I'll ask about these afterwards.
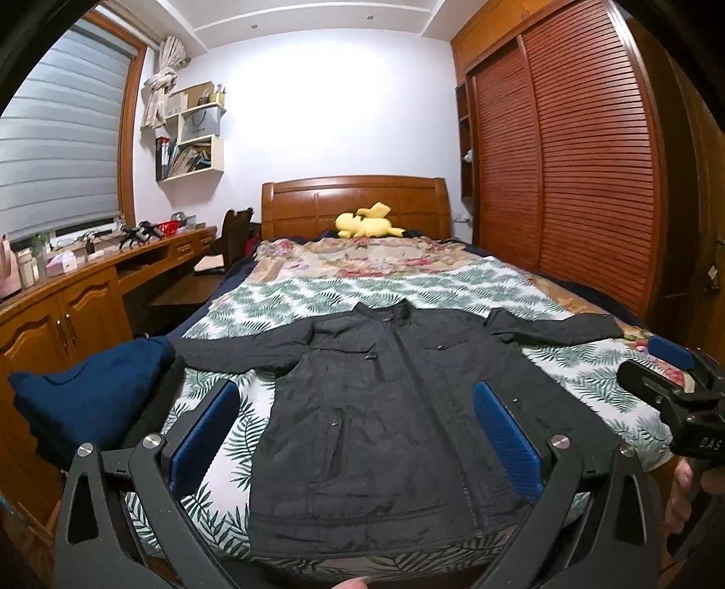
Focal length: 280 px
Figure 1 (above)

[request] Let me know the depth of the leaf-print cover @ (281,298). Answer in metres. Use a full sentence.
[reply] The range from the camera to the leaf-print cover @ (281,298) is 0.890 meters.
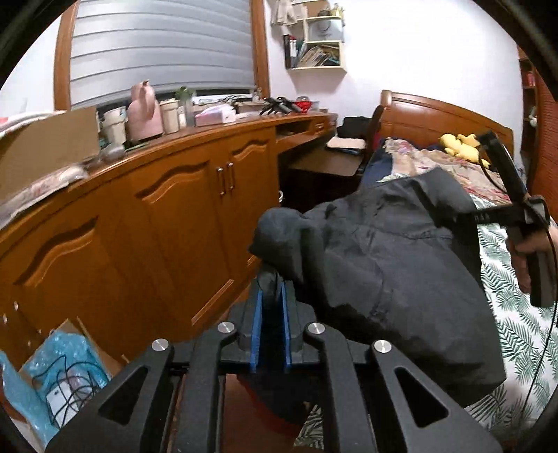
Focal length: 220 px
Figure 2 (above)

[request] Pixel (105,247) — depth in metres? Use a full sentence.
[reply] The distance from the camera to pixel (105,247) is 0.390 meters.
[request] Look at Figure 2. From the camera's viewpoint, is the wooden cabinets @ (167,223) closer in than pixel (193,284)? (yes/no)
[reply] Yes.
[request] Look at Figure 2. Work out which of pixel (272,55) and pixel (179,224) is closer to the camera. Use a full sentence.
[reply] Checking pixel (272,55) against pixel (179,224), the one with less depth is pixel (179,224).
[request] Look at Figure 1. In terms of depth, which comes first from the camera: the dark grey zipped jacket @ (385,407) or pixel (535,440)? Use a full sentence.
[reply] Between the dark grey zipped jacket @ (385,407) and pixel (535,440), the one more in the foreground is pixel (535,440).
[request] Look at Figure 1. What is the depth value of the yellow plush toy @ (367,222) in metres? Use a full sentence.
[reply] The yellow plush toy @ (367,222) is at a depth of 1.780 meters.
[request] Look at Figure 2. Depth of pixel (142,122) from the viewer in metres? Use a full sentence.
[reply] The photo places pixel (142,122) at a depth of 0.584 meters.
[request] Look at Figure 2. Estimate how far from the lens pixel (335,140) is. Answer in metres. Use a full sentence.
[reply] The estimated depth of pixel (335,140) from the camera is 1.434 meters.
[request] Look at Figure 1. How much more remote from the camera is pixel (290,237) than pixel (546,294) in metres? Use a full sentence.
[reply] Pixel (290,237) is more remote from the camera than pixel (546,294) by 1.011 meters.
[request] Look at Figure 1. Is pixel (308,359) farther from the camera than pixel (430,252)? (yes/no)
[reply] No.
